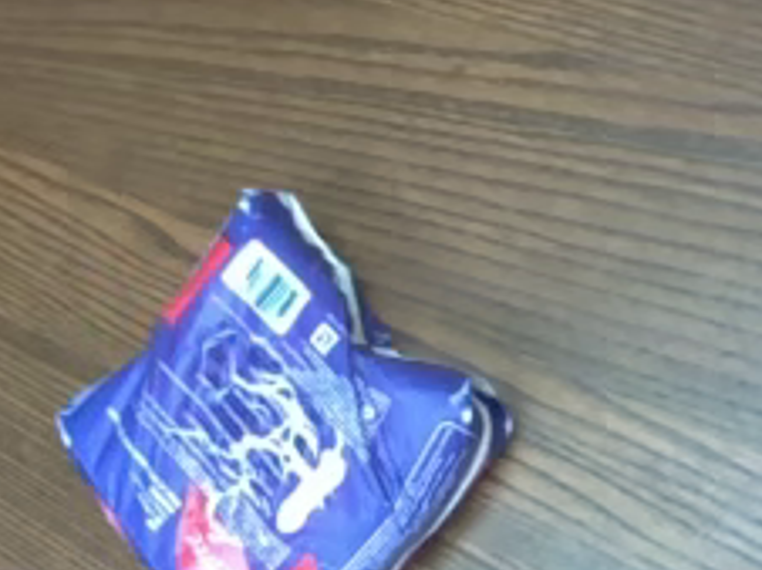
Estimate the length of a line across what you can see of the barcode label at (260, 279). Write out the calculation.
Physical span ≈ 3.1 cm
Opposite edges: (236, 255), (296, 315)
Span in the image = √((296 - 236)² + (315 - 255)²) = 85 px
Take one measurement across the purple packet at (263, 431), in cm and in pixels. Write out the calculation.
Physical span ≈ 12.0 cm
Opposite edges: (156, 326), (399, 565)
Span in the image = √((399 - 156)² + (565 - 326)²) = 341 px
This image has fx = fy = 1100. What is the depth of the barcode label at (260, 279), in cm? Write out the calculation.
Depth = focal length · physical span / span in the image = 1100 · 3.1 / 85 = 40.1 cm
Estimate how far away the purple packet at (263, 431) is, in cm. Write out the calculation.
Depth = focal length · physical span / span in the image = 1100 · 12.0 / 341 = 38.7 cm
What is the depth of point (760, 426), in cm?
37.0
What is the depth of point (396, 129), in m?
0.452
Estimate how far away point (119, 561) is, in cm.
44.6
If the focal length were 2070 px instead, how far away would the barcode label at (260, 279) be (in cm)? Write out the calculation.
Depth = focal length · physical span / span in the image = 2070 · 3.1 / 85 = 75.5 cm
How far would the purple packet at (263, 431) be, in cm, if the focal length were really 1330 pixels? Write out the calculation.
Depth = focal length · physical span / span in the image = 1330 · 12.0 / 341 = 46.8 cm
